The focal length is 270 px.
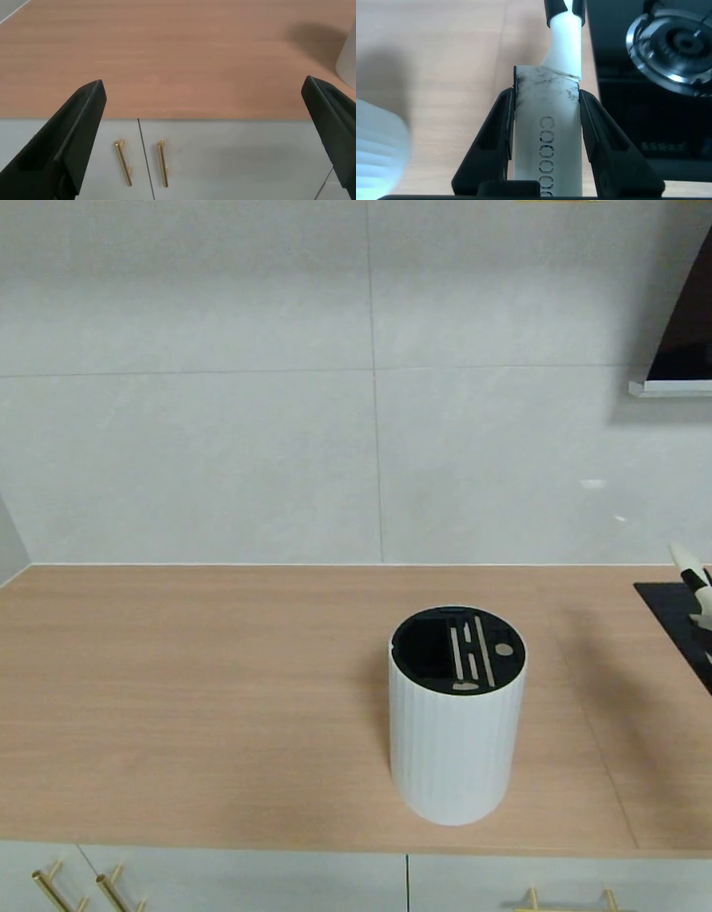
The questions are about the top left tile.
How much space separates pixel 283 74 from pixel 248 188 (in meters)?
0.29

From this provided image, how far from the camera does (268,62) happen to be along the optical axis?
0.56 meters

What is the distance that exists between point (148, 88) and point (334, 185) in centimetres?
49.7

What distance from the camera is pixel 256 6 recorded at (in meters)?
0.81

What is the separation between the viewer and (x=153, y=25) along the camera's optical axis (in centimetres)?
71.8

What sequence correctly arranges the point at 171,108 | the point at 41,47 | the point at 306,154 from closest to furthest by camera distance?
the point at 171,108
the point at 306,154
the point at 41,47

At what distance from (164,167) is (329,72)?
1.257ft

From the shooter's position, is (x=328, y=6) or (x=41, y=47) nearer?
(x=41, y=47)

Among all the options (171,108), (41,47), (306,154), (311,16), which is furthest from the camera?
(311,16)

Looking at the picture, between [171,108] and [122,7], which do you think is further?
[122,7]

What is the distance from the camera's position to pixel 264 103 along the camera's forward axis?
0.46 m

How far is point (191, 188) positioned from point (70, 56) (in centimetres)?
42.2

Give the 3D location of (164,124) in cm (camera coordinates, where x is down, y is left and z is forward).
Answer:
(4.4, 2.4, 48.9)

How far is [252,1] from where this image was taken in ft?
2.77

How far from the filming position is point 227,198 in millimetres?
691

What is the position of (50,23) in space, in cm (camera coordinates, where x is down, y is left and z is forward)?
(-21.3, 35.4, 74.9)

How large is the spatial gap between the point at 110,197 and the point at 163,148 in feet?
1.00

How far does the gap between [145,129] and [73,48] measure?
0.29 metres

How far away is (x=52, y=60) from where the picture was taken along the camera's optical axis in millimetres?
593

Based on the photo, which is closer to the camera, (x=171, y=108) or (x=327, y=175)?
(x=171, y=108)

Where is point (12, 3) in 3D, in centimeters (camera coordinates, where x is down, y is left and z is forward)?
(-28.4, 48.7, 79.4)

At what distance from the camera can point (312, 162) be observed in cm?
55.7

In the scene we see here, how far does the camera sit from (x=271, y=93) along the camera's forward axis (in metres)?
0.48
